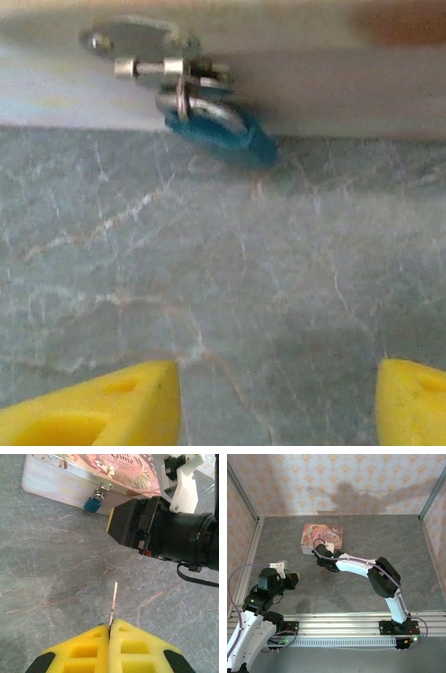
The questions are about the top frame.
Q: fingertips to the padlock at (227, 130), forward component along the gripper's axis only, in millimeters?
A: 50 millimeters
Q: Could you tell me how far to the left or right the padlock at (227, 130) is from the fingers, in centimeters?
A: 1.3 centimeters left
